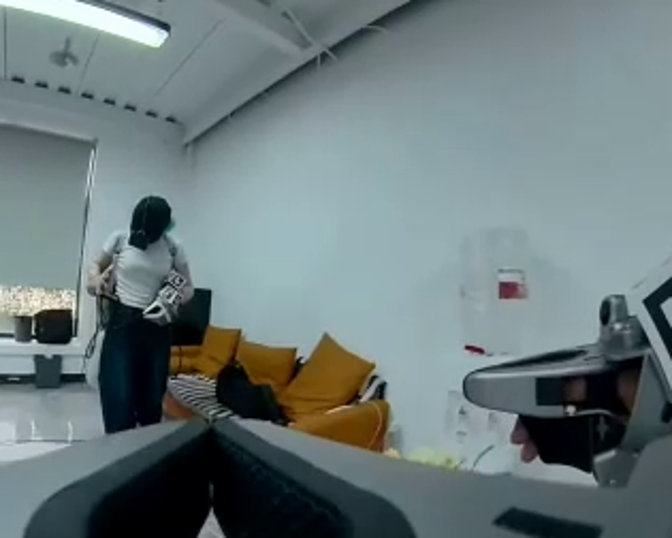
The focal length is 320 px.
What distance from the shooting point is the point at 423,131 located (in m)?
1.704

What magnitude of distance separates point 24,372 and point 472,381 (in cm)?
332.6

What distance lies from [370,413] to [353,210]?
1101 mm

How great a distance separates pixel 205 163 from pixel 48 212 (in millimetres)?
1710

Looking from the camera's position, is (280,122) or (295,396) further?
(280,122)

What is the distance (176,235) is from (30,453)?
2.529 m

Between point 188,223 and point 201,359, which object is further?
point 188,223

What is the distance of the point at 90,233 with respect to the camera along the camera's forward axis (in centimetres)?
248.0

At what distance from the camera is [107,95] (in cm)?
230.7

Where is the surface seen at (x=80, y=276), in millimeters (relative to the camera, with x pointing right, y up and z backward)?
(-2423, -96, -2440)

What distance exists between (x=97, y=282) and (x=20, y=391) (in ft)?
5.909

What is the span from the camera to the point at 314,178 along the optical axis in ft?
7.042

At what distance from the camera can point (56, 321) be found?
86.08 inches

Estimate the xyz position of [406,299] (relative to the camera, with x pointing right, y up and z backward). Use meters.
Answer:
(0.357, -0.155, -1.720)

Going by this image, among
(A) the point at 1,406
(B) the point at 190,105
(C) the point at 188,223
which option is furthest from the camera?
(C) the point at 188,223

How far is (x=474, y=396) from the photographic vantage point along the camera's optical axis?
0.247 m

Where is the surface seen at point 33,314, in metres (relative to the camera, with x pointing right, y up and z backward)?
(-2.770, -0.489, -2.113)

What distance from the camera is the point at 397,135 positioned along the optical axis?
1.793m

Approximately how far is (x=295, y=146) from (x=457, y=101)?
113.4 cm

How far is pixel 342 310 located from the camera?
6.389 ft

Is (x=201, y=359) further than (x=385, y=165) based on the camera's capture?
Yes

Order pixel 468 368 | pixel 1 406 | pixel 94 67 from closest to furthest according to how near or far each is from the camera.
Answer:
pixel 468 368 → pixel 1 406 → pixel 94 67

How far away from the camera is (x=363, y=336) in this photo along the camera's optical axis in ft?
6.066
